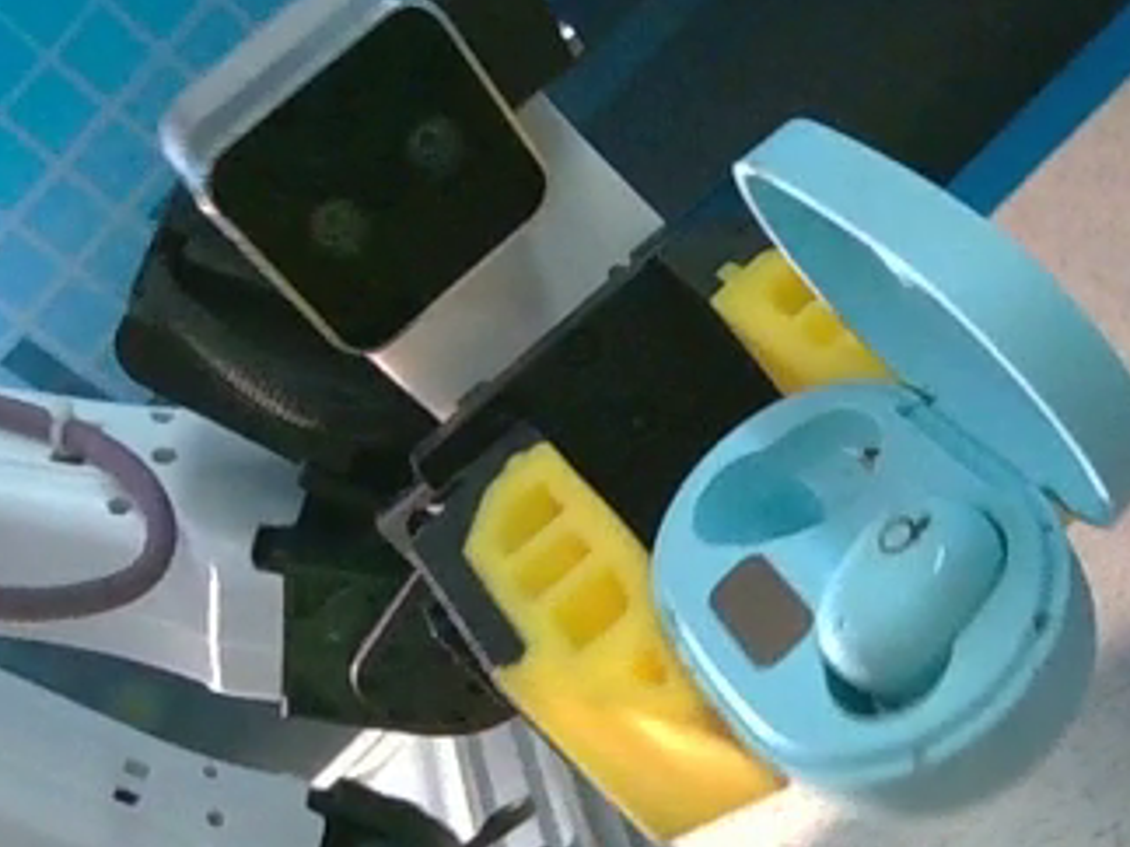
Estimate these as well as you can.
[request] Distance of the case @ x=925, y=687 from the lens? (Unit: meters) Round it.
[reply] Estimated at 0.13 m.
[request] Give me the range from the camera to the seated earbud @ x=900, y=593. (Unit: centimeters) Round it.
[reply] 13 cm, roughly.
